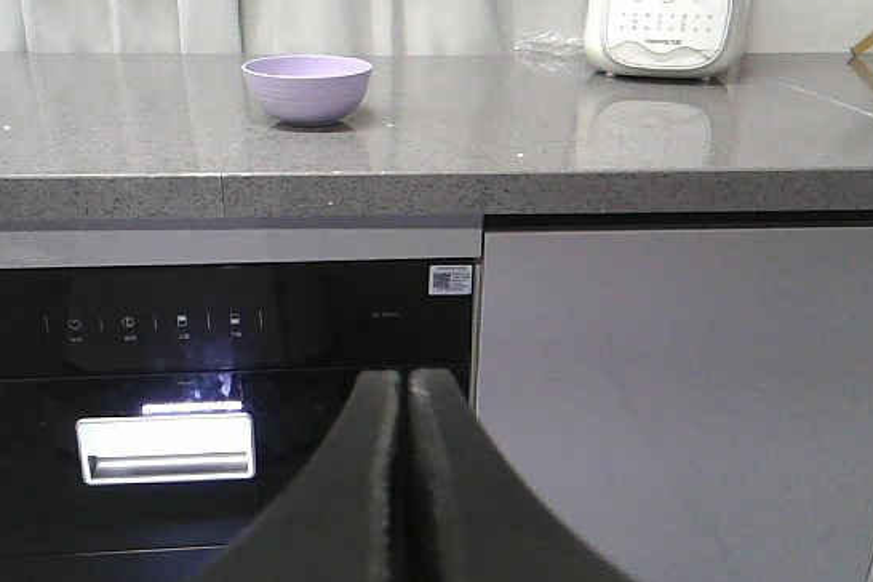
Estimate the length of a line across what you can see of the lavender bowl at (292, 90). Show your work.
True span ≈ 11.3 cm
Opposite edges: (251, 90), (365, 90)
Span in the image = 365 − 251 = 114 px
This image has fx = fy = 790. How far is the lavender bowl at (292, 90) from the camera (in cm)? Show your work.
Distance from the camera = focal length × true span / span in the image = 790 × 11.3 / 114 = 78.3 cm
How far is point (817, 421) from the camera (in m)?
0.820
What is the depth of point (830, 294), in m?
0.764
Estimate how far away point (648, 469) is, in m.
0.830
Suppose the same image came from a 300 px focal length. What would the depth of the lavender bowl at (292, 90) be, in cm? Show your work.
Distance from the camera = focal length × true span / span in the image = 300 × 11.3 / 114 = 29.7 cm
